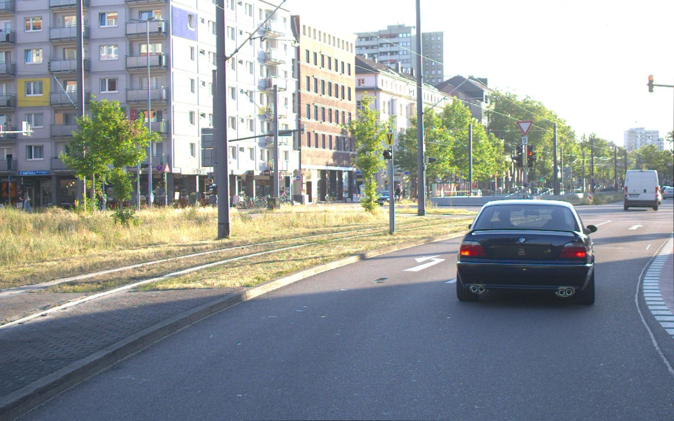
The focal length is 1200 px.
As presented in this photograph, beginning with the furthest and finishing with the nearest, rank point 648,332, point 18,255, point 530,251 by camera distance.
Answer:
point 18,255
point 530,251
point 648,332

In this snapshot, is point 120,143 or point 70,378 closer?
point 70,378

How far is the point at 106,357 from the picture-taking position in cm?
1019

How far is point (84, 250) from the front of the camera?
93.6 ft

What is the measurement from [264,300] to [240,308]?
55.3 inches

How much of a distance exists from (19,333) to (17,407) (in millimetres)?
5079

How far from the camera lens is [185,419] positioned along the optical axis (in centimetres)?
810

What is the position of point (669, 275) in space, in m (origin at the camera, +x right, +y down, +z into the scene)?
(6.27, 1.29, 22.51)

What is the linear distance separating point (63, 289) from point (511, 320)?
7396mm

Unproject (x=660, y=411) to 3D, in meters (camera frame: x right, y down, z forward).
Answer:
(2.33, 1.46, 8.60)

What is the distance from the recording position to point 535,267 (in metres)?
15.0

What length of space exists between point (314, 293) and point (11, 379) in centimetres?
879

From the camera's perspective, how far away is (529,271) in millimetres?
14829

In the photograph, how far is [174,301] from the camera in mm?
15859

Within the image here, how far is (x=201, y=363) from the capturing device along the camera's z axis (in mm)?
10706

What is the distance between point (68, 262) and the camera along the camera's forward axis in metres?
25.1

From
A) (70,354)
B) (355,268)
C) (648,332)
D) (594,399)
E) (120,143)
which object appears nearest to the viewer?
(594,399)

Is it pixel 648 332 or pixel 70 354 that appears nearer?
pixel 70 354

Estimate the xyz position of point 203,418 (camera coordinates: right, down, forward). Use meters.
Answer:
(-0.88, 1.42, 8.09)

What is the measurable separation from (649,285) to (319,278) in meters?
5.56

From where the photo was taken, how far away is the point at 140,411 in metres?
8.39

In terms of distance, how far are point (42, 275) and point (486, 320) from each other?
9908mm
